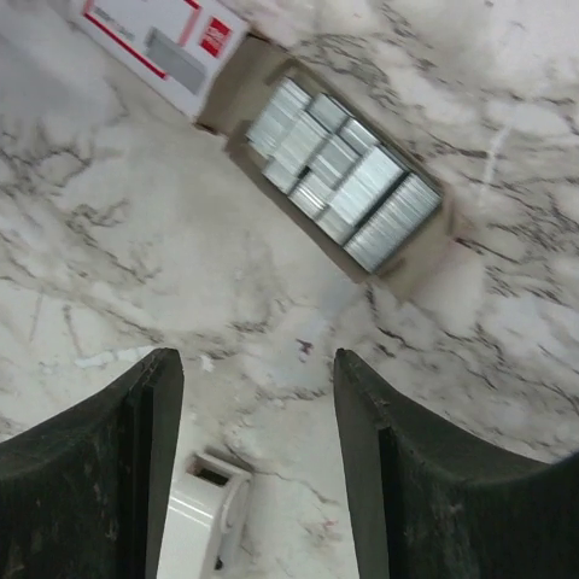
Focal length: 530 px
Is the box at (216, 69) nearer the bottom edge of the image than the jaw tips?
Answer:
No.
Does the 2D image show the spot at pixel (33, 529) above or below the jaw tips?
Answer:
The spot at pixel (33, 529) appears below the jaw tips in the 2D image.
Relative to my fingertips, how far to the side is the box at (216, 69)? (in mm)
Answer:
14 millimeters left.
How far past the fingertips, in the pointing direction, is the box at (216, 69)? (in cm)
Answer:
8.6 centimeters along the approach axis.
